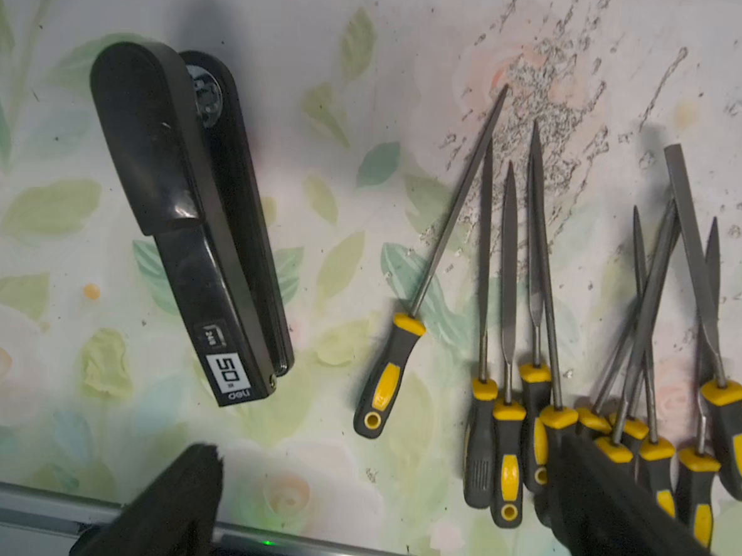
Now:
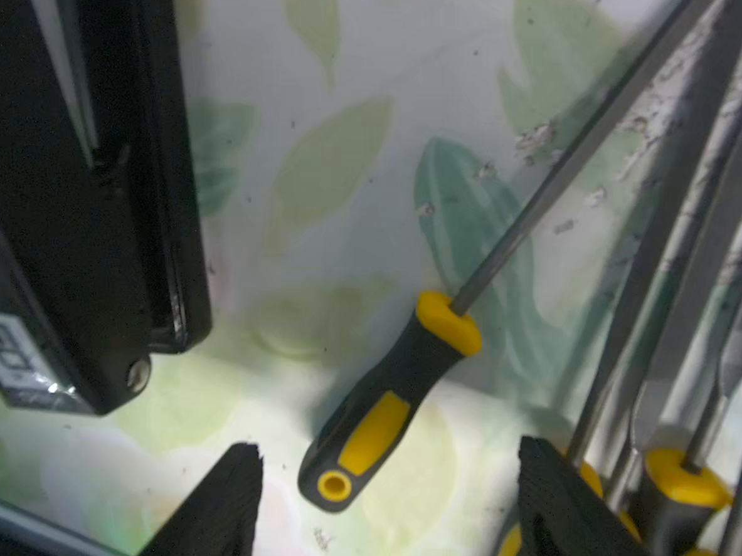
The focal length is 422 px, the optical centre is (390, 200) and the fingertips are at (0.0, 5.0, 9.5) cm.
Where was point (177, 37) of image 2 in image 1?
[266, 226]
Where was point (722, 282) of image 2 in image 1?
[520, 276]
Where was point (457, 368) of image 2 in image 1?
[418, 344]
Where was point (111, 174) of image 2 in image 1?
[251, 290]
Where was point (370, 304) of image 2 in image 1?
[372, 326]
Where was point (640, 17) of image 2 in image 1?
[454, 180]
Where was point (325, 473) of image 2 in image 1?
[367, 414]
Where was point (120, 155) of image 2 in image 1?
[251, 281]
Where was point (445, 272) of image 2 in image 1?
[403, 302]
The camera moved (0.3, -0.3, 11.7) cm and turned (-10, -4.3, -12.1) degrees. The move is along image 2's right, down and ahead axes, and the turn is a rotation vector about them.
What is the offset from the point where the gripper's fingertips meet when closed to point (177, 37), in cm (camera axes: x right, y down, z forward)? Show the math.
In image 1: (266, 226)
Lens distortion: small
Corrected for the turn = (266, 226) rotated by (10, 4.3, 12.1) degrees = (304, 130)
Shift in x = 304 − 177 = 127 px
Pixels from centre = 304 − 390 = -86 px
Depth = (focal length × move right − pixels from centre × move ahead) / shift = (422 × 0.3 − (-86) × 11.7) / 127 = (126.6 − (-1006.2)) / 127 = 1132.8 / 127 = 8.9 cm
Right of the camera ≈ -4.5 cm
Down from the camera ≈ -3.3 cm
Offset = (right, down, depth) − fingertips = (-4.5, -3.3, 8.9) − (0.0, 5.0, 9.5) = (-4.5, -8.3, -0.6) cm
Is that point where the fingertips would close? no
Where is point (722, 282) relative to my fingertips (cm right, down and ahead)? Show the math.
In image 1: (520, 276)
Lens distortion: small
Corrected for the turn = (520, 276) rotated by (10, 4.3, 12.1) degrees = (541, 232)
Shift in x = 541 − 722 = -181 px
Pixels from centre = 541 − 390 = 151 px
Depth = (focal length × move right − pixels from centre × move ahead) / shift = (422 × 0.3 − 151 × 11.7) / (-181) = (126.6 − 1766.7) / (-181) = -1640.1 / (-181) = 9.1 cm
Right of the camera ≈ 7.1 cm
Down from the camera ≈ 1.6 cm
Offset = (right, down, depth) − fingertips = (7.1, 1.6, 9.1) − (0.0, 5.0, 9.5) = (7.1, -3.4, -0.4) cm
Is that point where the fingertips would close? no
